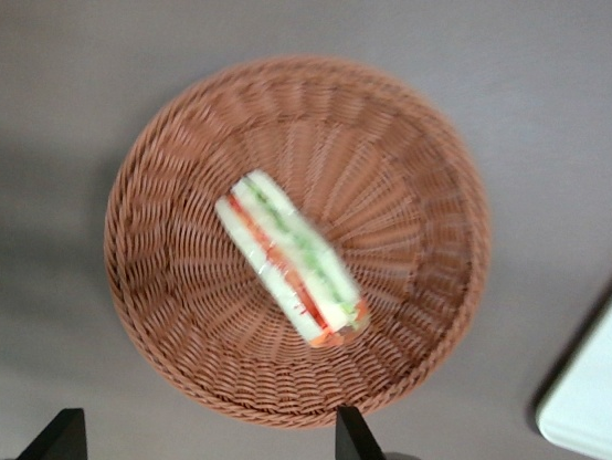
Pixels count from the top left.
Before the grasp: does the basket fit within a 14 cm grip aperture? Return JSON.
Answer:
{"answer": false}
